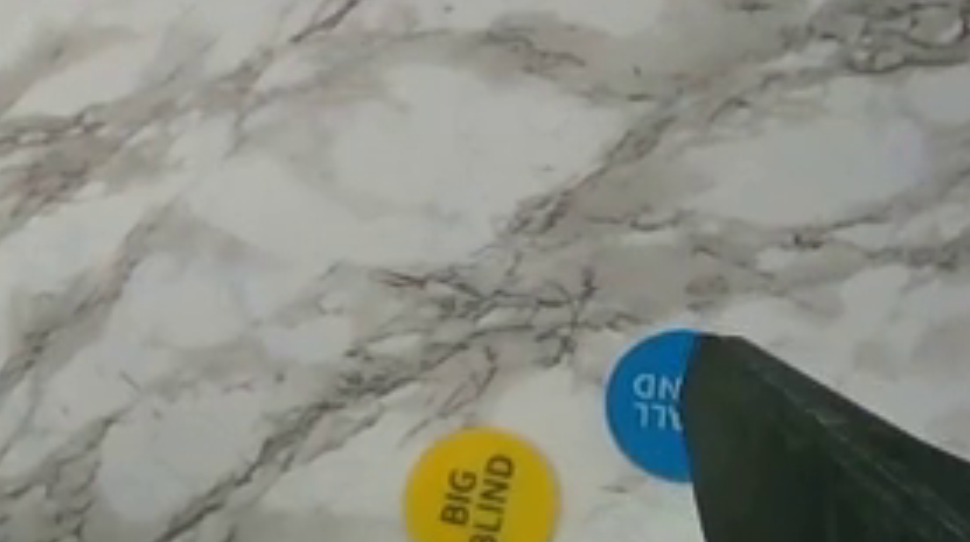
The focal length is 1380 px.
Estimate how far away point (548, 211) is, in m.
0.49
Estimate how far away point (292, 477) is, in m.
0.47
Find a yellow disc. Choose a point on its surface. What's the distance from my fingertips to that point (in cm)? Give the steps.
Where the fingertips would meet: pixel (275, 378), depth: about 14.9 cm
Yellow disc: pixel (481, 501), depth: about 45.0 cm
Forward = object depth - fingertip depth = 45.0 - 14.9 = 30.1 cm
Right of the fingertips: about 5.5 cm
Down from the fingertips: about 8.0 cm
Distance = sqrt(forward^2 + right^2 + down^2) = sqrt(30.1^2 + 5.5^2 + 8.0^2) = 31.6 cm
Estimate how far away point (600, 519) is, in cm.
44.0
